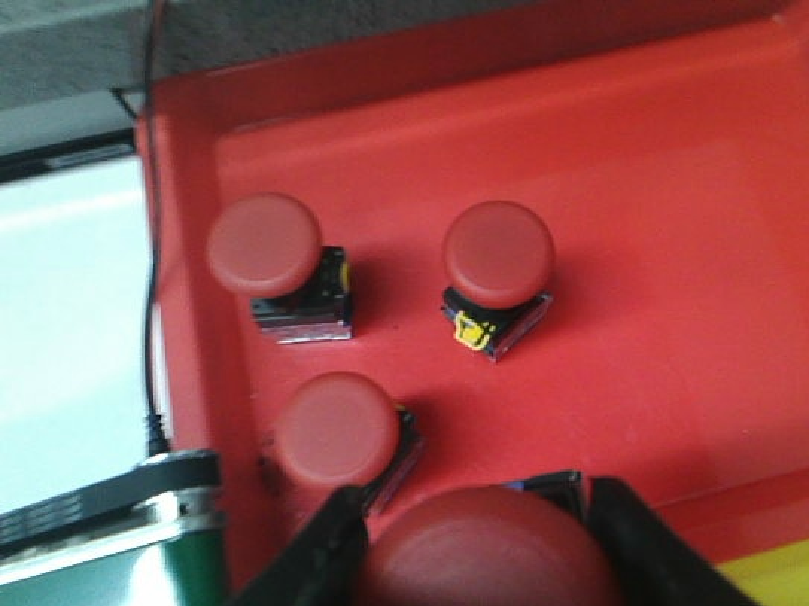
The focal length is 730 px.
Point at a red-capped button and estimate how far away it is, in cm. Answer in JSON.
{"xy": [262, 249], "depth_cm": 24.8}
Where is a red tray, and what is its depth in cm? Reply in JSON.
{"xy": [733, 167], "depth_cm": 33.8}
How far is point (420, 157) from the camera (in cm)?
34.4
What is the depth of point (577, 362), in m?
0.31
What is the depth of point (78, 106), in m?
0.32
